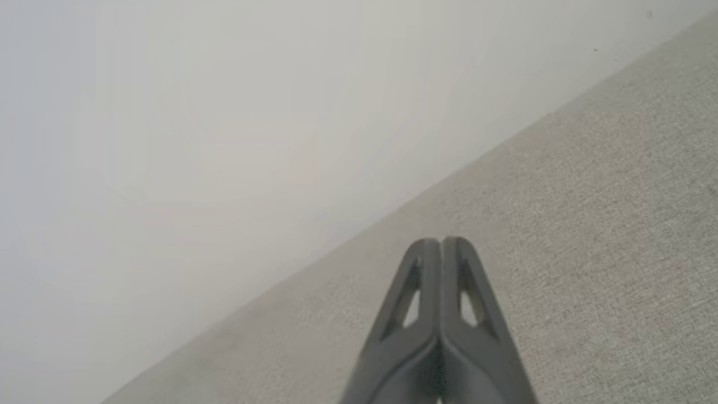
I need to know: is the point at (213, 396) nearer the camera than the point at (8, 52) is? Write 1 for yes and 0 for no.
1

How far is the point at (15, 6) from where the picture was taken in inches?
Roughly 22.0 inches.

Depth ordering question: the point at (646, 66) in front of the point at (318, 16) relative to the camera? Write 1 for yes and 0 for no.
1

Along the viewing direction, how far away is the point at (343, 93) in inches?
About 22.9 inches from the camera.

